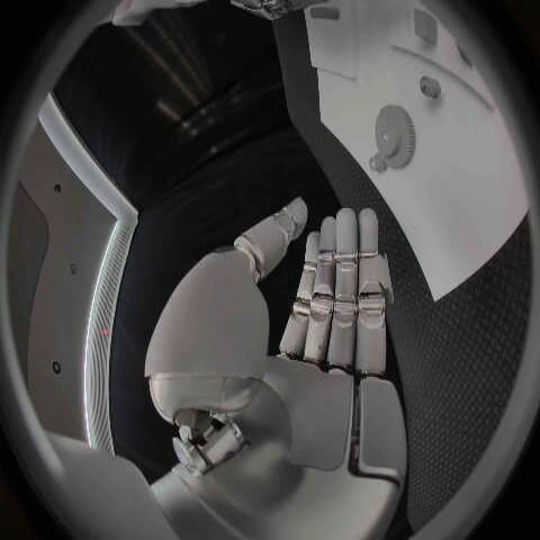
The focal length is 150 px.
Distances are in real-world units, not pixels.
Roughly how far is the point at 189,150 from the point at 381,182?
1469 mm

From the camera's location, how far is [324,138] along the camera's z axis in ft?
1.08

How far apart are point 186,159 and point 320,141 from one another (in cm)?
131.6

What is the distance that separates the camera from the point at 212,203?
0.99 metres

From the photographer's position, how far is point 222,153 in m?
1.19

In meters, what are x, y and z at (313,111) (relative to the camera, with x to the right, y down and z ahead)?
(0.110, -0.348, 0.325)

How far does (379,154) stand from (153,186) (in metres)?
1.84

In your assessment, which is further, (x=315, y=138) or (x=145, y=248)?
(x=145, y=248)

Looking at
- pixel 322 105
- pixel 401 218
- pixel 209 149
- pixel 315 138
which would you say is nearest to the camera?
pixel 401 218

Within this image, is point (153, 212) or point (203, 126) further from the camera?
point (153, 212)

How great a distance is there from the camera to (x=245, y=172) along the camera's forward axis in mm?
1011

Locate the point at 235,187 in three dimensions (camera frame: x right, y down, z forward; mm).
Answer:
(-259, -456, 976)

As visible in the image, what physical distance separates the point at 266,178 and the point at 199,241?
534mm

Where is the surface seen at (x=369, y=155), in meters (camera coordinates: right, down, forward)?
(0.152, -0.144, 0.186)

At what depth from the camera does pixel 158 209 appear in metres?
1.25

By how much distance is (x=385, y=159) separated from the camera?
13.8 cm

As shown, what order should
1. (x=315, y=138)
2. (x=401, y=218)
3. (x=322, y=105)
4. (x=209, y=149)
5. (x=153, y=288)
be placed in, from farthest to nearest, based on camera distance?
(x=209, y=149) > (x=153, y=288) > (x=315, y=138) > (x=322, y=105) > (x=401, y=218)

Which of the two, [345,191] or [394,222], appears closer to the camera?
[394,222]

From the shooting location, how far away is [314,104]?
0.30 m

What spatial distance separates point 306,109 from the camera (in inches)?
14.23

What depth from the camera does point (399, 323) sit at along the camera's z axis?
0.691 feet

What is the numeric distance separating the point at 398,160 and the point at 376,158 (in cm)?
4.0

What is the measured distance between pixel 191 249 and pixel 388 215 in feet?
3.23
